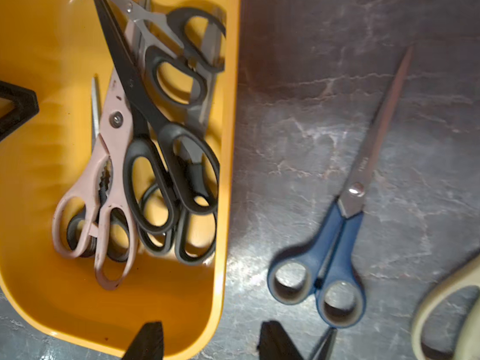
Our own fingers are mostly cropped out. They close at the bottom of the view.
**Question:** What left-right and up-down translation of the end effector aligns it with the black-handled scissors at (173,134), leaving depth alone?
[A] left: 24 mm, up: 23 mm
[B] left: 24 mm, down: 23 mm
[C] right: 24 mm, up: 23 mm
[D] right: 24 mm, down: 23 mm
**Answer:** [A]

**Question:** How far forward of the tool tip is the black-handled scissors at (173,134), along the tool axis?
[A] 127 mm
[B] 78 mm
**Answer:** [A]

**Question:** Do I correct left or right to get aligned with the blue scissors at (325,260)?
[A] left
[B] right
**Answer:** [B]

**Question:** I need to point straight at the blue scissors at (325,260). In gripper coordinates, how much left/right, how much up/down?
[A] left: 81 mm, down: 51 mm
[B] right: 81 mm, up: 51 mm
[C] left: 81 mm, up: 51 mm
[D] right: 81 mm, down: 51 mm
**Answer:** [D]

